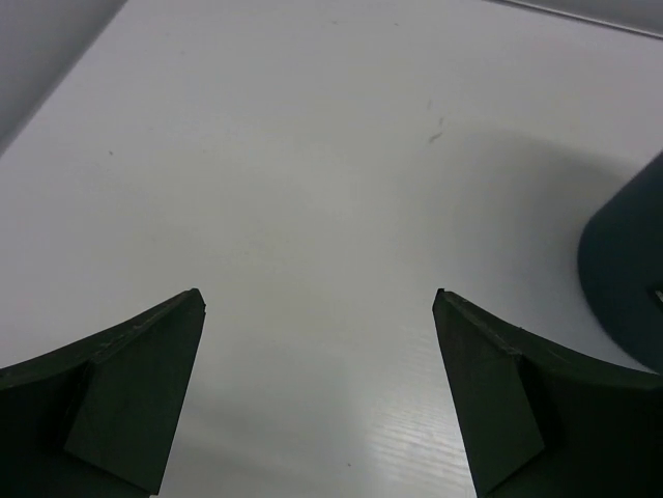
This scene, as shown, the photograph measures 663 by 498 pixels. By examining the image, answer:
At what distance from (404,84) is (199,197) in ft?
0.74

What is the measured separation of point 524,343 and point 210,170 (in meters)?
0.31

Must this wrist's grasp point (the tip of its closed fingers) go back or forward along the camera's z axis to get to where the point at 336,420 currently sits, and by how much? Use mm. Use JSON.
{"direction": "forward", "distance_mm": 114}

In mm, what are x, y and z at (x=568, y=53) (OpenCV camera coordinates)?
(247, -208, 427)

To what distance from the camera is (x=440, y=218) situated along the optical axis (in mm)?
332

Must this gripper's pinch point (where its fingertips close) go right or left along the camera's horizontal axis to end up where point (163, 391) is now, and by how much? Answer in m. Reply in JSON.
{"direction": "left", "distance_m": 0.043}

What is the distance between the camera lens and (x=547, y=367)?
7.6cm

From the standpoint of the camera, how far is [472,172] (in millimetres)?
354

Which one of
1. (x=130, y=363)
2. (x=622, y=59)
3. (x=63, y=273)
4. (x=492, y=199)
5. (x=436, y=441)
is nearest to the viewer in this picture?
(x=130, y=363)

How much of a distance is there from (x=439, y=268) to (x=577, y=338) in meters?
0.11

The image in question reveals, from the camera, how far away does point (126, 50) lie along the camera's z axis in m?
0.41

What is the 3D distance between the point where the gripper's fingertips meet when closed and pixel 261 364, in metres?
0.15

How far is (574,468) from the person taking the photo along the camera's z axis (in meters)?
0.07

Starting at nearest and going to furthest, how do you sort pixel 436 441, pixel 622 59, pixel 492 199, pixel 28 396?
pixel 28 396
pixel 436 441
pixel 492 199
pixel 622 59

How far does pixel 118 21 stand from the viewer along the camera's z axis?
1.388ft

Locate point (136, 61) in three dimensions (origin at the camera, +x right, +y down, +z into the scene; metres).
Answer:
(-0.197, -0.186, 0.398)

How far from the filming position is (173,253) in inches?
12.18

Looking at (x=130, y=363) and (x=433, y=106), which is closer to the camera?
(x=130, y=363)

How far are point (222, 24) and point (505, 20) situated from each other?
0.31 meters

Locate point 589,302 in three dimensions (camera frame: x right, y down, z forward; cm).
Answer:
(19.1, 4.0, 30.3)

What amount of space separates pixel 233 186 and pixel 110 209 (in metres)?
0.10

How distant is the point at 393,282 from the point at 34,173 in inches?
12.18

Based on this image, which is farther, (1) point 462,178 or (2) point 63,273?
(1) point 462,178

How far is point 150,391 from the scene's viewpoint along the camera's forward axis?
0.11m

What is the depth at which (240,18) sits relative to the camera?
43.2cm

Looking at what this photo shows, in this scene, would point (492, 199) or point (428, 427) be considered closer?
point (428, 427)

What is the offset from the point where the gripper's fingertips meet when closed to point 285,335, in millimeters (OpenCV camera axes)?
(-28, 42, 136)
